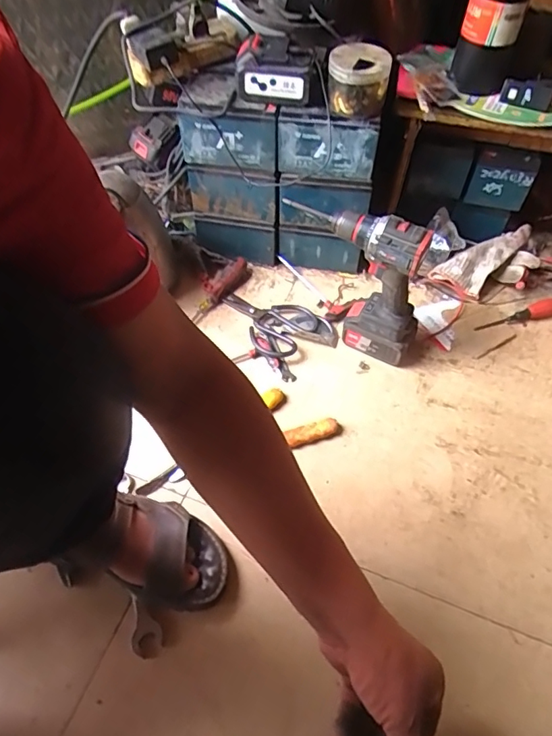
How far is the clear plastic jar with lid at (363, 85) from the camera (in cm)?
69.6
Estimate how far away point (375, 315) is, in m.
0.726
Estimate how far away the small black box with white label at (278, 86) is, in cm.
70.1
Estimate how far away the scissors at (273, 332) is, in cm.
86.2
